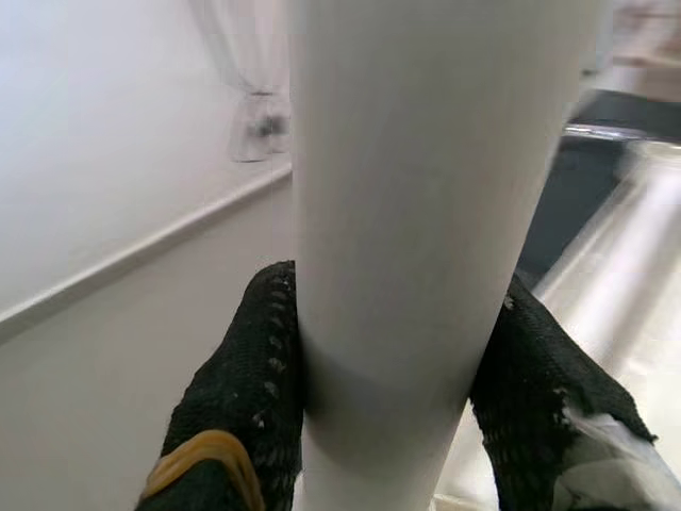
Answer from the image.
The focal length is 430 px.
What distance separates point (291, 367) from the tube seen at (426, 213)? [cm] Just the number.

3.3

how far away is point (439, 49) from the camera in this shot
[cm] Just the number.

4.7

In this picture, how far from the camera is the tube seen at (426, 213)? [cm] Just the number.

5.3

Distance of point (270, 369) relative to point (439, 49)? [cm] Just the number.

4.8

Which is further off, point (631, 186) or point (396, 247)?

point (631, 186)

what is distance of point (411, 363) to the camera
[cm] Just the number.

6.3

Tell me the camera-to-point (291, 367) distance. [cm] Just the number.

6.8

